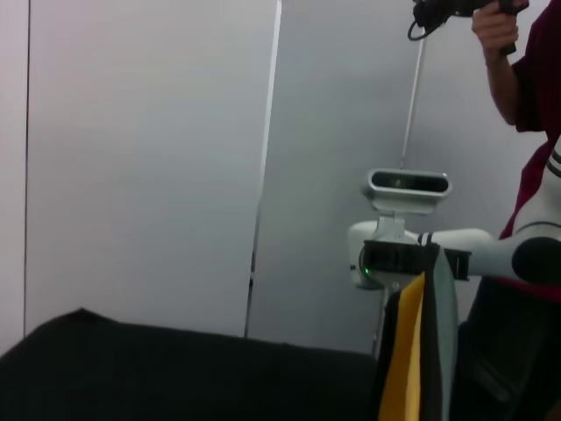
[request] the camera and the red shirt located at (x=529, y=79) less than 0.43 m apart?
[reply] no
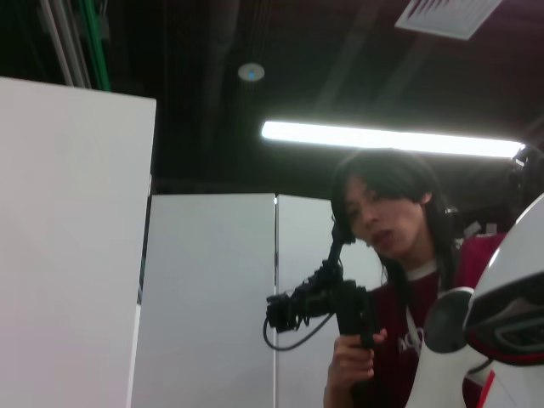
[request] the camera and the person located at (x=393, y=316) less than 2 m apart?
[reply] yes
